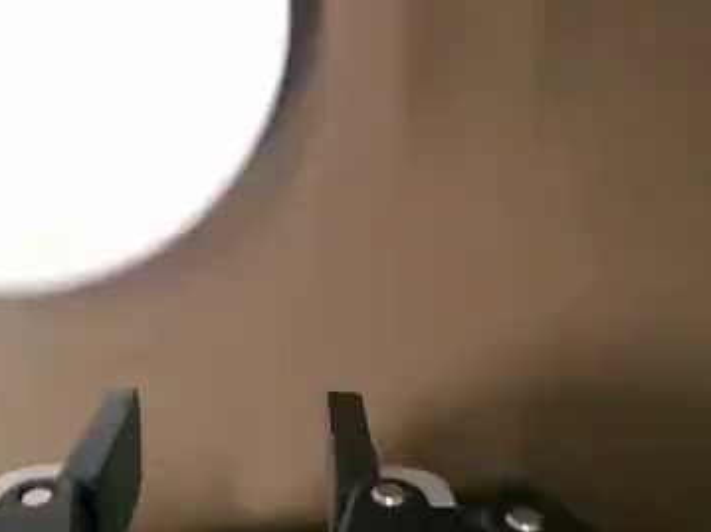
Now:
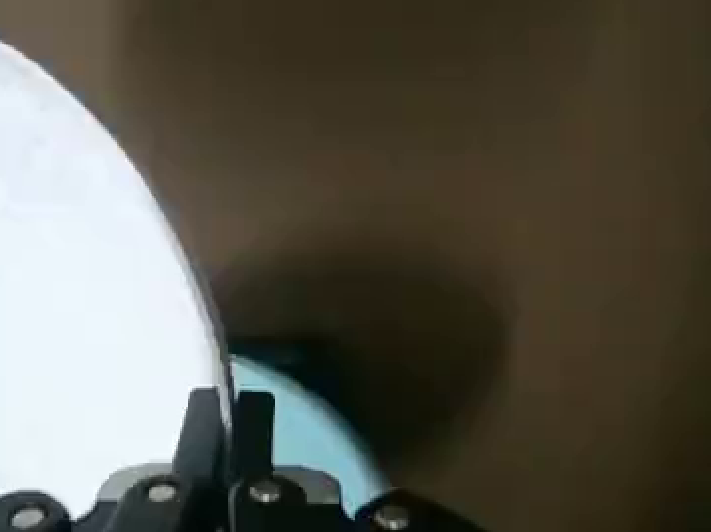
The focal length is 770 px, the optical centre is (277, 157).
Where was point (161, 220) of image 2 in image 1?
moved
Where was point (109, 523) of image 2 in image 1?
on the gripper
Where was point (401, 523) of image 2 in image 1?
on the gripper
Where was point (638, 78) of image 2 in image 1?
out of view
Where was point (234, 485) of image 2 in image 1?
on the gripper
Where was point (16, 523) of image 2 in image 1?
on the gripper
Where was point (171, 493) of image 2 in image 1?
on the gripper
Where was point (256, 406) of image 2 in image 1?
on the gripper
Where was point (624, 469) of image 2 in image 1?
out of view
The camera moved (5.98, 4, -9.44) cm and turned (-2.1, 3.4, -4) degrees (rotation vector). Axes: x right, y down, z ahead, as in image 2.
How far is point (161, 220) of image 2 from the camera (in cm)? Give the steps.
In image 1: it moved, so can't triangulate
Estimated depth ≈ 14.9 cm
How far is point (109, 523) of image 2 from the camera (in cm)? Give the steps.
In image 1: it moves with the camera, so can't triangulate
Estimated depth ≈ 10.3 cm
